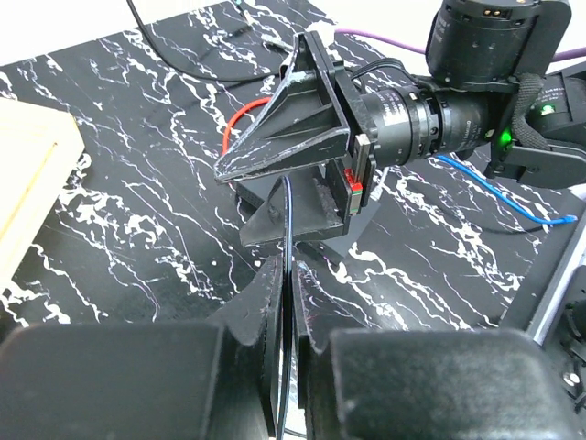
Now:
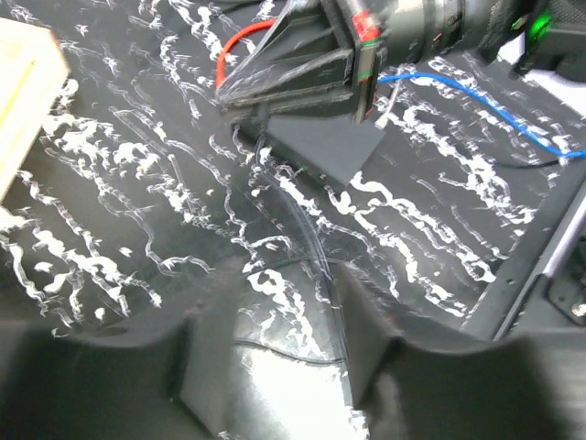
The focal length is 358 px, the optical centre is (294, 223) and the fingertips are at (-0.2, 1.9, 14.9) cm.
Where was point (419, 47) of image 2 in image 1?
[407, 152]
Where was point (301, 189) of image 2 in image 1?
[302, 259]
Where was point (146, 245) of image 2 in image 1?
[154, 315]
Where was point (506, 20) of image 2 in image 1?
[480, 131]
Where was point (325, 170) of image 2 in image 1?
[324, 240]
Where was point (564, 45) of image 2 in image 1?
[527, 159]
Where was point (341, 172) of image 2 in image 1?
[339, 243]
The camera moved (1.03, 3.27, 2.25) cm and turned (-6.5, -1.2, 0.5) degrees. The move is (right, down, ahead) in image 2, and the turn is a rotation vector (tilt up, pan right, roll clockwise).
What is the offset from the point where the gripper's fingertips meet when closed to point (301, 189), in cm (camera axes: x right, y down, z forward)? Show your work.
Same point in image 1: (302, 259)
Lens distortion: small
Corrected for the turn = (302, 259) rotated by (6.5, 1.2, -0.5) degrees = (310, 218)
Shift in y = 218 - 189 = 29 px
Pixels from centre = 218 - 223 = -5 px
Depth = (focal length * move down - pixels from centre * move ahead) / shift = (358 * 3.27 - (-5) * 2.25) / 29 = (1170.66 - (-11.25)) / 29 = 1181.91 / 29 = 40.8 cm
Right of the camera = (x - centre x) * depth / focal length = (301 - 294) * 40.8 / 358 = 0.8 cm
Down from the camera = (y - centre y) * depth / focal length = (189 - 223) * 40.8 / 358 = -3.9 cm
Offset = (right, down, depth) - fingertips = (0.8, -3.9, 40.8) - (-0.2, 1.9, 14.9) = (1.0, -5.8, 25.9) cm
Between the fingers? no
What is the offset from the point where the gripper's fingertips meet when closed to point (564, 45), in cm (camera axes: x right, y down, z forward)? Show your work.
Same point in image 1: (527, 159)
Lens distortion: small
Corrected for the turn = (527, 159) rotated by (6.5, 1.2, -0.5) degrees = (544, 113)
Shift in y = 113 - 45 = 68 px
Pixels from centre = 113 - 223 = -110 px
Depth = (focal length * move down - pixels from centre * move ahead) / shift = (358 * 3.27 - (-110) * 2.25) / 68 = (1170.66 - (-247.5)) / 68 = 1418.16 / 68 = 20.9 cm
Right of the camera ~ 16.0 cm
Down from the camera ~ -10.5 cm
Offset = (right, down, depth) - fingertips = (16.0, -10.5, 20.9) - (-0.2, 1.9, 14.9) = (16.2, -12.4, 6.0) cm
Between the fingers? no
